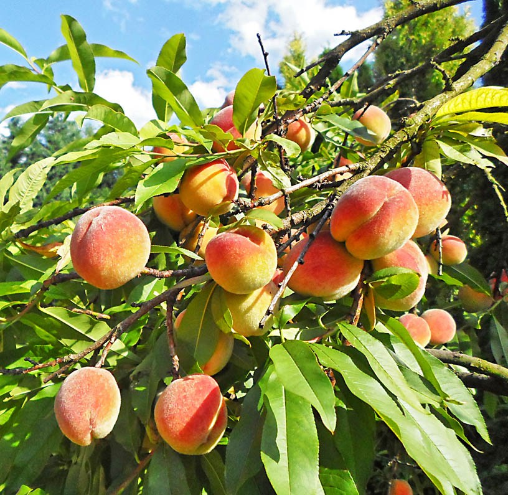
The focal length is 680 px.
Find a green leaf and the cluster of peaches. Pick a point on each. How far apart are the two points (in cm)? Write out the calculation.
Green leaf: at (305, 378), depth ≈ 50.7 cm
Cluster of peaches: at (254, 270), depth ≈ 54.0 cm
Difference across the image ≈ 8.7 cm
Depth difference = 54.0 - 50.7 = 3.3 cm
Total distance = sqrt(difference across the image^2 + depth difference^2) = sqrt(8.7^2 + 3.3^2) = 9.3 cm
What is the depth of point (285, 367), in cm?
51.7
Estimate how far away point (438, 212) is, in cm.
60.8
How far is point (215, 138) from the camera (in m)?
0.627
